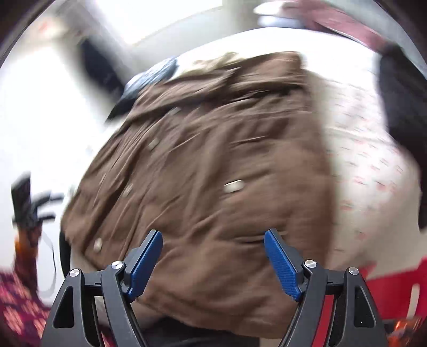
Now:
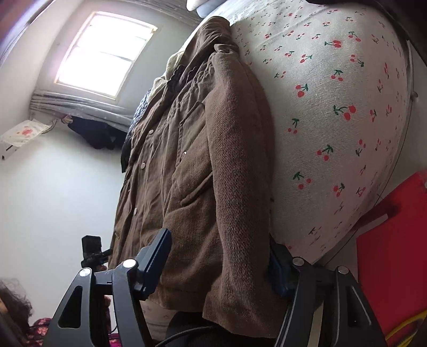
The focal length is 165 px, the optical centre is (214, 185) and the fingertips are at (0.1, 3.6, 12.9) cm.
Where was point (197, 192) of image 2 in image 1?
[258, 239]
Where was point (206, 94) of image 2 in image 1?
[273, 137]
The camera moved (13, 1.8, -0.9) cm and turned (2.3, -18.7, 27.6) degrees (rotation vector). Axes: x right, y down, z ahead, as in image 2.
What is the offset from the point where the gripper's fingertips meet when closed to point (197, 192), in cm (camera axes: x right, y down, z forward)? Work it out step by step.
Same point in image 1: (258, 239)
Lens distortion: small
With the camera's turn undone = (258, 239) rotated by (-2.3, 18.7, -27.6) degrees = (351, 211)
Shift in x = 351 - 197 = 154 px
Pixels from centre = 351 - 214 = 137 px
Depth = (focal length * move right - pixels from centre * move ahead) / shift = (165 * 13 - 137 * (-0.9)) / 154 = (2145 - (-123.3)) / 154 = 2268.3 / 154 = 14.7 cm
Right of the camera = (x - centre x) * depth / focal length = (197 - 214) * 14.7 / 165 = -1.5 cm
Down from the camera = (y - centre y) * depth / focal length = (192 - 185) * 14.7 / 165 = 0.6 cm
From the fingertips = (right, down, depth) - fingertips = (-1.5, 0.6, 14.7) - (0.1, 3.6, 12.9) = (-1.6, -3.0, 1.8) cm
Between the fingers? no
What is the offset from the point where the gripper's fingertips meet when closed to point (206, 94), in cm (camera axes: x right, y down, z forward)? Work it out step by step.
Same point in image 1: (273, 137)
Lens distortion: large, but it mostly cancels out here
With the camera's turn undone = (273, 137) rotated by (-2.3, 18.7, -27.6) degrees = (306, 98)
Shift in x = 306 - 206 = 100 px
Pixels from centre = 306 - 214 = 92 px
Depth = (focal length * move right - pixels from centre * move ahead) / shift = (165 * 13 - 92 * (-0.9)) / 100 = (2145 - (-82.8)) / 100 = 2227.8 / 100 = 22.3 cm
Right of the camera ~ -1.2 cm
Down from the camera ~ -13.8 cm
From the fingertips = (right, down, depth) - fingertips = (-1.2, -13.8, 22.3) - (0.1, 3.6, 12.9) = (-1.3, -17.4, 9.4) cm
Between the fingers? no
